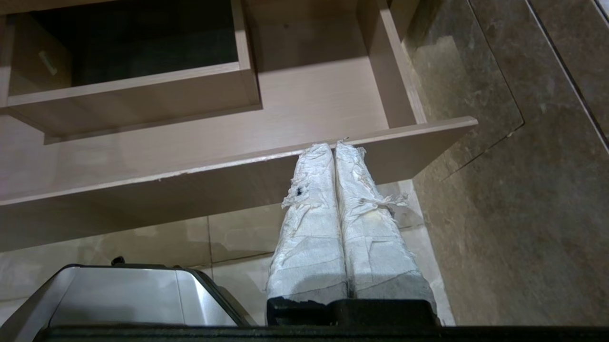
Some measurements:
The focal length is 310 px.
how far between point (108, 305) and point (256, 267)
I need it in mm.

316 mm

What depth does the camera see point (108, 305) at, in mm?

516 mm

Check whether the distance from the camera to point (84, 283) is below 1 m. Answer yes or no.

Yes

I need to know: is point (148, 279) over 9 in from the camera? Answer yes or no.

Yes

